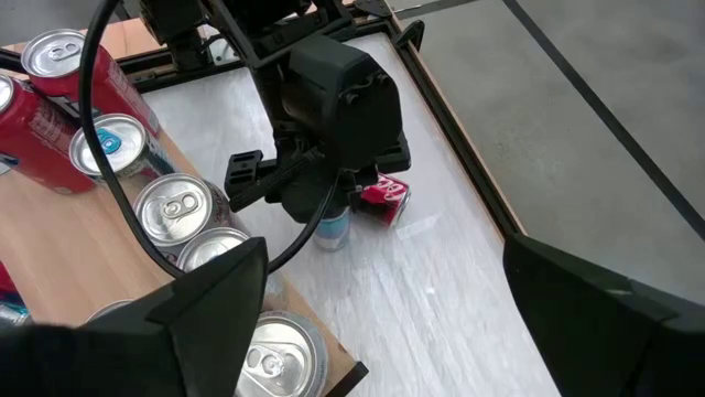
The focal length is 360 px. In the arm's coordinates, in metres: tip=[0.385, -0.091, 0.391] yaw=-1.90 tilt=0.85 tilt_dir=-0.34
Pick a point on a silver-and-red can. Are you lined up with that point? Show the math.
Silver-and-red can: pixel (386, 196)
Going straight down, the gripper lands at: (358, 355)
Offset right in the image ~ 0.036 m
Offset up in the image ~ 0.190 m
Image right, in the arm's axes = (cos(yaw), sin(yaw)) = (cos(-1.90), sin(-1.90)) = (-0.323, -0.946)
Image up, in the arm's axes = (-sin(yaw), cos(yaw)) = (0.946, -0.323)
Move = offset right * image right + offset up * image up = 0.036 * (-0.323, -0.946) + 0.190 * (0.946, -0.323) = (0.168, -0.095) m
New position = tip + move = (0.385, -0.091) + (0.168, -0.095) = (0.553, -0.186) m
Length of the move = sqrt(0.168**2 + (-0.095)**2) = 0.193 m
Lined up (within 0.02 m)? 0.193 >= 0.02, so no
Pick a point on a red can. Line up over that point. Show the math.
Red can: pixel (38, 131)
Going straight down, the gripper lands at: (358, 355)
Offset right in the image ~ -0.276 m
Offset up in the image ~ 0.153 m
Image right, in the arm's axes = (cos(yaw), sin(yaw)) = (cos(-1.90), sin(-1.90)) = (-0.323, -0.946)
Image up, in the arm's axes = (-sin(yaw), cos(yaw)) = (0.946, -0.323)
Move = offset right * image right + offset up * image up = -0.276 * (-0.323, -0.946) + 0.153 * (0.946, -0.323) = (0.234, 0.212) m
New position = tip + move = (0.385, -0.091) + (0.234, 0.212) = (0.619, 0.121) m
Length of the move = sqrt(0.234**2 + 0.212**2) = 0.316 m
Lined up to begin with (within 0.02 m)? 0.316 >= 0.02, so no
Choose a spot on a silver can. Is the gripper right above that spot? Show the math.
Silver can: pixel (182, 207)
Going straight down, the gripper lands at: (358, 355)
Offset right in the image ~ -0.127 m
Offset up in the image ~ 0.073 m
Image right, in the arm's axes = (cos(yaw), sin(yaw)) = (cos(-1.90), sin(-1.90)) = (-0.323, -0.946)
Image up, in the arm's axes = (-sin(yaw), cos(yaw)) = (0.946, -0.323)
Move = offset right * image right + offset up * image up = -0.127 * (-0.323, -0.946) + 0.073 * (0.946, -0.323) = (0.110, 0.097) m
New position = tip + move = (0.385, -0.091) + (0.110, 0.097) = (0.495, 0.006) m
Length of the move = sqrt(0.110**2 + 0.097**2) = 0.147 m
Lined up (within 0.02 m)? 0.147 >= 0.02, so no
